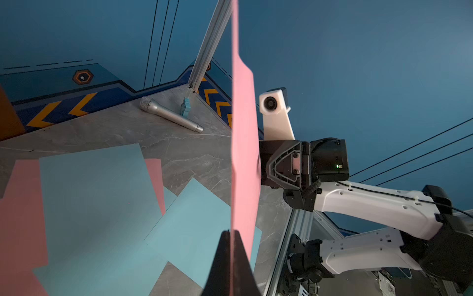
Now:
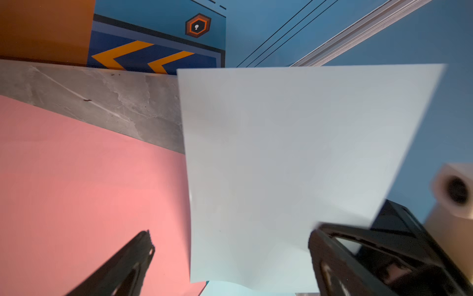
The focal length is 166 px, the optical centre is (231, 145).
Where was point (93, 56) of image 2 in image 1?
[27, 125]
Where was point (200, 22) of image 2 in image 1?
[82, 74]
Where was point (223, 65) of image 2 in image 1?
[129, 87]
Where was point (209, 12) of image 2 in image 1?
[82, 66]
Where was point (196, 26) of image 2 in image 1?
[82, 77]
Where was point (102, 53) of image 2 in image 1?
[31, 120]
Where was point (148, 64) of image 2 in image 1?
[69, 113]
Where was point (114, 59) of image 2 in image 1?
[43, 120]
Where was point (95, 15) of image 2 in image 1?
[12, 103]
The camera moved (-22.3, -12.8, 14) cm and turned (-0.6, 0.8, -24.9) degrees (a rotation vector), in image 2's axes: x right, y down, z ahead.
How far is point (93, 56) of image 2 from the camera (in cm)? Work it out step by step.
Same point in image 1: (27, 125)
Lens distortion: small, but non-square pixels can throw off triangulation
Estimated depth ~ 24.7 cm
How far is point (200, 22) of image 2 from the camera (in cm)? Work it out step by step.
Same point in image 1: (82, 74)
Lens distortion: small, but non-square pixels can throw off triangulation
Estimated depth ~ 26.6 cm
